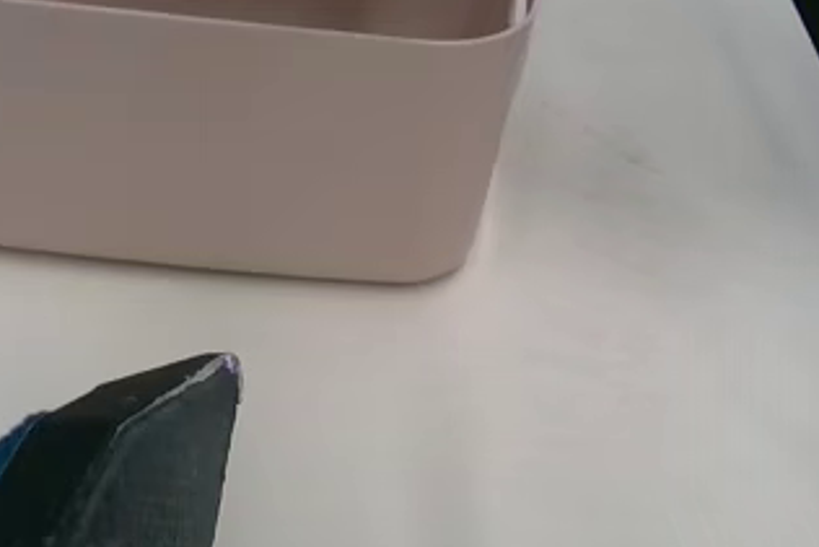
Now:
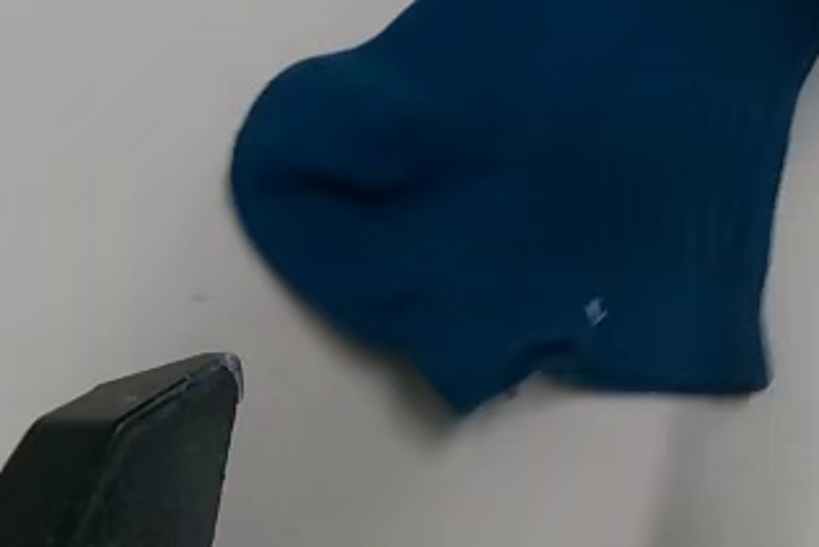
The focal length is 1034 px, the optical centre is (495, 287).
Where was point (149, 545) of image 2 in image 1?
on the gripper
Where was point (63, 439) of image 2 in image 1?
on the gripper
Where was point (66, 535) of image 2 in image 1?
on the gripper
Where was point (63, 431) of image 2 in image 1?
on the gripper
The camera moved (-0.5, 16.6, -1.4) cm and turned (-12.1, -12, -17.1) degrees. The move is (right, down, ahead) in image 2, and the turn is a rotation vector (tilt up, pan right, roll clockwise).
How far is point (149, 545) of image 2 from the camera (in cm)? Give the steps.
Same point in image 1: it moves with the camera, so can't triangulate
Estimated depth: about 7.4 cm
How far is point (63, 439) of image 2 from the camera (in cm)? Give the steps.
Same point in image 1: it moves with the camera, so can't triangulate
Estimated depth: about 7.3 cm
